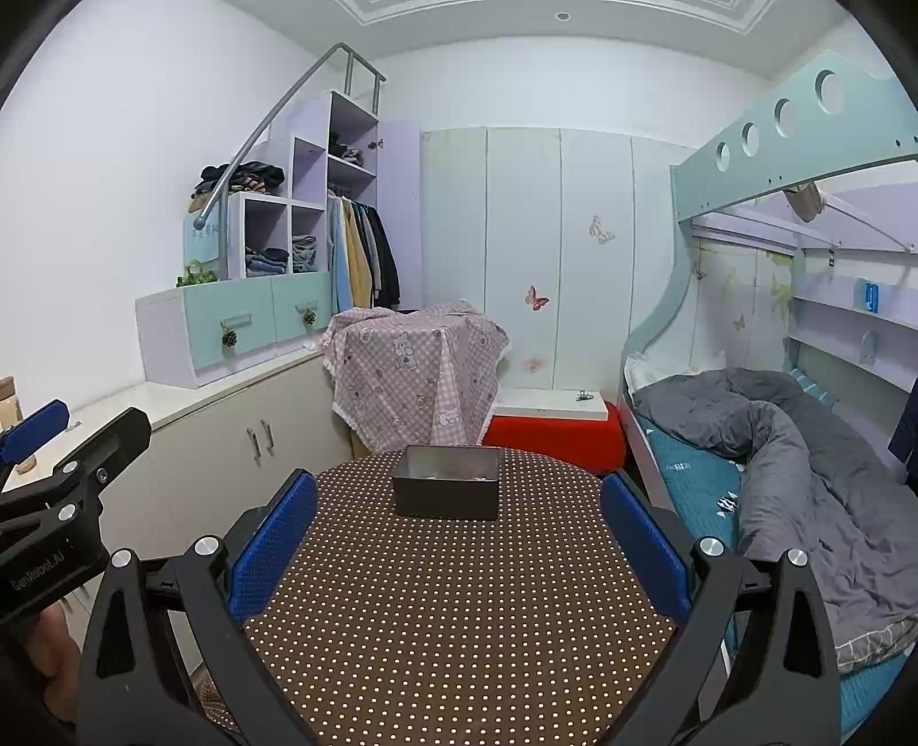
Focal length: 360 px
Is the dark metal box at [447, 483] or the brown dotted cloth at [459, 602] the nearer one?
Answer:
The brown dotted cloth
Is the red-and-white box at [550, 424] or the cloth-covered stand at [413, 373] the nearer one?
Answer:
The cloth-covered stand
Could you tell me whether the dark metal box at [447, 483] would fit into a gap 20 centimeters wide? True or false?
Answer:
True
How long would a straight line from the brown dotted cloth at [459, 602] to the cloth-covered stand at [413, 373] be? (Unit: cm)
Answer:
~97.9 centimeters
